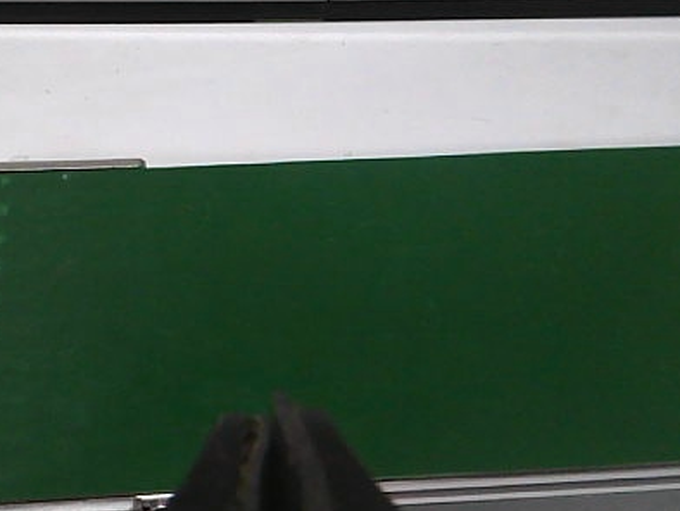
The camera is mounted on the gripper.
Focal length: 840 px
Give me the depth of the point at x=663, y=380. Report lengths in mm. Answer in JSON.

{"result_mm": 325}

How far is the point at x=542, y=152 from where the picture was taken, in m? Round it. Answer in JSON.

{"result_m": 0.39}

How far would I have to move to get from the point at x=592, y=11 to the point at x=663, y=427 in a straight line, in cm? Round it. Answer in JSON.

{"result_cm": 34}

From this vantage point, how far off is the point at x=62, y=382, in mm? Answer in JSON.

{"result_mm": 298}

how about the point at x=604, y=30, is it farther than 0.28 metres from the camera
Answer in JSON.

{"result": true}

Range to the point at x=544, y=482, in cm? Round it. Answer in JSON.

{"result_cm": 30}

